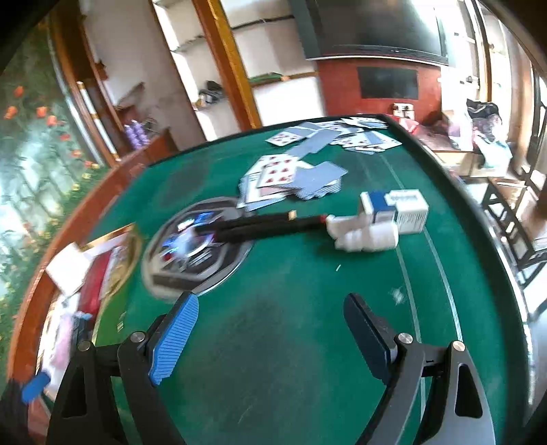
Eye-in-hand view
> What distance is the surface at 273,372 from the camera at? A rough figure will do.
~152 mm
> Give the 3D distance separating the surface at 146,129 and the surface at 405,112. A rough figure will do.
~2041 mm
> what is distance between the surface at 416,108 and the surface at 415,163
A rough figure will do.
~1549 mm
> Straight-line distance, the surface at 360,148 to the surface at 201,324? A rough figure will do.
~392 mm
> Find the depth of the surface at 415,163. A rough figure will do.
~290 mm
> Okay, the surface at 201,324 versus the surface at 360,148: which one's closer to the camera?
the surface at 201,324
